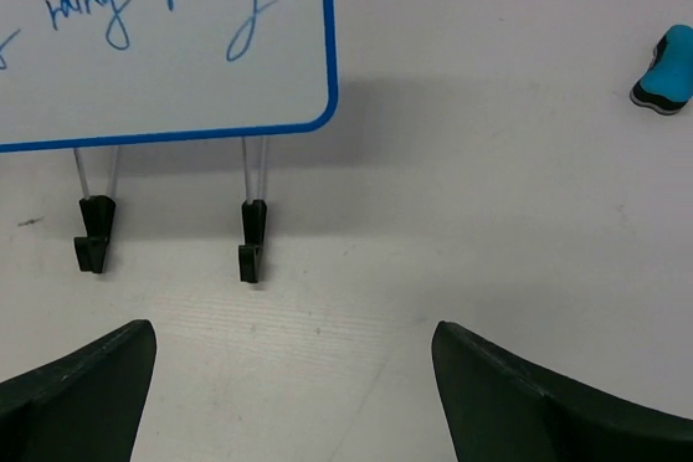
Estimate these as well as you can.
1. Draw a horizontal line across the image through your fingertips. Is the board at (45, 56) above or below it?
Above
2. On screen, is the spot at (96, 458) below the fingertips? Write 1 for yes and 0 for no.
1
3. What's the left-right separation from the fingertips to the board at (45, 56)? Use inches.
Left 5.9 in
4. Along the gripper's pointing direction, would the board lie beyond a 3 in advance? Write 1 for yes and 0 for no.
1
